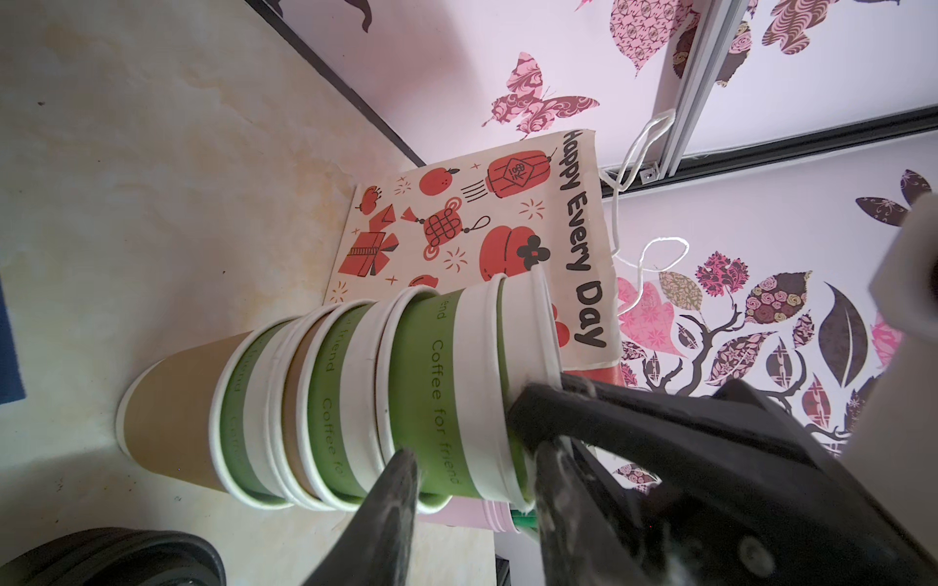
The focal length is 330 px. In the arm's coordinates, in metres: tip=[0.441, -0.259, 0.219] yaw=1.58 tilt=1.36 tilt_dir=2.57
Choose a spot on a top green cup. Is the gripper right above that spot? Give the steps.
Top green cup: pixel (457, 386)
Spot straight below the gripper: (70, 471)
Offset right in the picture: about 0.000 m
Offset up in the picture: about 0.022 m
Picture right, in the arm's axes = (cos(yaw), sin(yaw)) = (cos(1.58), sin(1.58)) = (-0.009, 1.000)
Picture up, in the arm's axes = (-sin(yaw), cos(yaw)) = (-1.000, -0.009)
Move = offset right * picture right + offset up * picture up = 0.000 * (-0.009, 1.000) + 0.022 * (-1.000, -0.009) = (-0.022, 0.000) m
Target = tip + move = (0.441, -0.259) + (-0.022, 0.000) = (0.419, -0.259) m
Distance to move = sqrt((-0.022)^2 + 0.000^2) = 0.022 m
Lined up (within 0.02 m)? 0.022 >= 0.02, so no
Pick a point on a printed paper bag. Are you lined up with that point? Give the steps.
Printed paper bag: pixel (482, 228)
Spot straight below the gripper: (70, 471)
Offset right in the picture: about 0.120 m
Offset up in the picture: about 0.171 m
Picture right, in the arm's axes = (cos(yaw), sin(yaw)) = (cos(1.58), sin(1.58)) = (-0.009, 1.000)
Picture up, in the arm's axes = (-sin(yaw), cos(yaw)) = (-1.000, -0.009)
Move = offset right * picture right + offset up * picture up = 0.120 * (-0.009, 1.000) + 0.171 * (-1.000, -0.009) = (-0.172, 0.118) m
Target = tip + move = (0.441, -0.259) + (-0.172, 0.118) = (0.269, -0.141) m
Distance to move = sqrt((-0.172)^2 + 0.118^2) = 0.209 m
Lined up (within 0.02 m)? 0.209 >= 0.02, so no
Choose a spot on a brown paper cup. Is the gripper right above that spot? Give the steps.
Brown paper cup: pixel (172, 410)
Spot straight below the gripper: (70, 471)
Offset right in the picture: about 0.001 m
Offset up in the picture: about 0.023 m
Picture right, in the arm's axes = (cos(yaw), sin(yaw)) = (cos(1.58), sin(1.58)) = (-0.009, 1.000)
Picture up, in the arm's axes = (-sin(yaw), cos(yaw)) = (-1.000, -0.009)
Move = offset right * picture right + offset up * picture up = 0.001 * (-0.009, 1.000) + 0.023 * (-1.000, -0.009) = (-0.023, 0.001) m
Target = tip + move = (0.441, -0.259) + (-0.023, 0.001) = (0.418, -0.258) m
Distance to move = sqrt((-0.023)^2 + 0.001^2) = 0.023 m
Lined up (within 0.02 m)? 0.023 >= 0.02, so no
